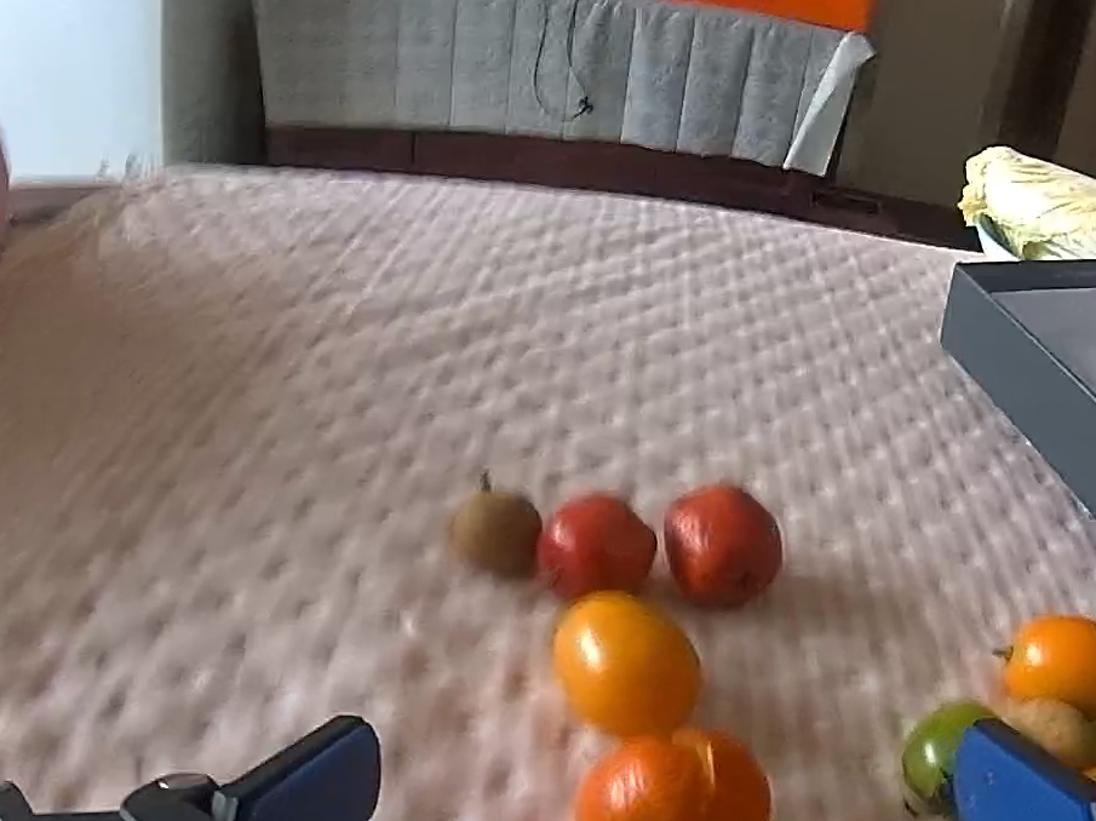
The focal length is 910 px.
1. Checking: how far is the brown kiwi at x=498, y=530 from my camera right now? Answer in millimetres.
About 250 millimetres from the camera.
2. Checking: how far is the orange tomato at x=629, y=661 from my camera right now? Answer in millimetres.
About 207 millimetres from the camera.
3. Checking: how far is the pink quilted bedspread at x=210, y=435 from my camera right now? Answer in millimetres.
About 291 millimetres from the camera.
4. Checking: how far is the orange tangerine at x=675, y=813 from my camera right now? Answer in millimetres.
About 166 millimetres from the camera.
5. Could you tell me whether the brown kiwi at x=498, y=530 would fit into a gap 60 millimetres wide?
yes
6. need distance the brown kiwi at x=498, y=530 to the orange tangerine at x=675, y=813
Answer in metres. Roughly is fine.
Best guess: 0.11 metres.
